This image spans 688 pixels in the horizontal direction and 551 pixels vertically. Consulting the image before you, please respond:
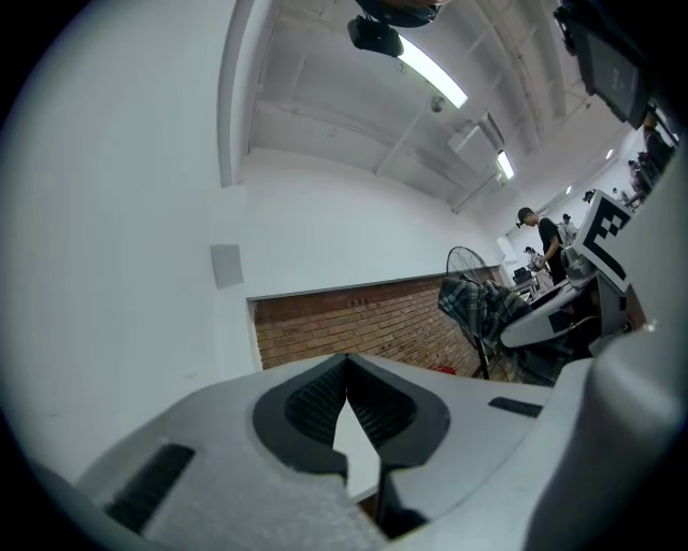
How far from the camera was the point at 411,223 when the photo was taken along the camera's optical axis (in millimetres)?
2022

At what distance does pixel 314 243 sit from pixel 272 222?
36.1 cm

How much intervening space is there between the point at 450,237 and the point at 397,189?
4.032ft

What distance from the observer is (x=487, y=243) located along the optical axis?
12.141ft

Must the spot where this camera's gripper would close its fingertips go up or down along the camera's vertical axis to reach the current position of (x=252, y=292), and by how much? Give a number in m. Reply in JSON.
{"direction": "down", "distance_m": 0.048}

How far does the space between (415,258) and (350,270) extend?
34.16 inches

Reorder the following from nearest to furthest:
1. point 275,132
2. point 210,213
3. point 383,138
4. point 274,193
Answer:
1. point 210,213
2. point 274,193
3. point 275,132
4. point 383,138

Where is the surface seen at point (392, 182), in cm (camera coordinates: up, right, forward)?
(153.1, 79.8, 241.1)

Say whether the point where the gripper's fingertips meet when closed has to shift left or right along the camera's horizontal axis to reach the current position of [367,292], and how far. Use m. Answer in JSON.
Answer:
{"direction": "right", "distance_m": 0.192}

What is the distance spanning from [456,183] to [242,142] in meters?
3.995

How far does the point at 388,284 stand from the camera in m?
1.566

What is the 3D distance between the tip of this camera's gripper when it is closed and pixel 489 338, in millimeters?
173

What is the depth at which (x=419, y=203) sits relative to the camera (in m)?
2.488

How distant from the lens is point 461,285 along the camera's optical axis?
0.638 ft

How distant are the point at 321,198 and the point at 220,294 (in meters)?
1.207

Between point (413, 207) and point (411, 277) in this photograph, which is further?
point (413, 207)

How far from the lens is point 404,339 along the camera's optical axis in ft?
4.474

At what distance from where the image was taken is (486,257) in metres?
3.113

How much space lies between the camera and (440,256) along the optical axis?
198.9 cm

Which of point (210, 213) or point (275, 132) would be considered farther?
point (275, 132)

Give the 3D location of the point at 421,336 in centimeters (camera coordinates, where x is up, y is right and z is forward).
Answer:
(-60.6, 76.4, 145.9)

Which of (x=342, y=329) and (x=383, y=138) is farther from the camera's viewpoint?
(x=383, y=138)

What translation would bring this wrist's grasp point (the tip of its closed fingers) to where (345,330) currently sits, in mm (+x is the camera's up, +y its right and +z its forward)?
(-369, 0, 1075)

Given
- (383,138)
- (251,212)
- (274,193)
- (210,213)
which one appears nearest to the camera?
(210,213)

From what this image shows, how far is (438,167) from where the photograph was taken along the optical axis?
2.469 m

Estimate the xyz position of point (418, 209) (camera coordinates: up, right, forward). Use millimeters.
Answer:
(1047, 1180, 2351)

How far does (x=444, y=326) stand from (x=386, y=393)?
79.81 inches
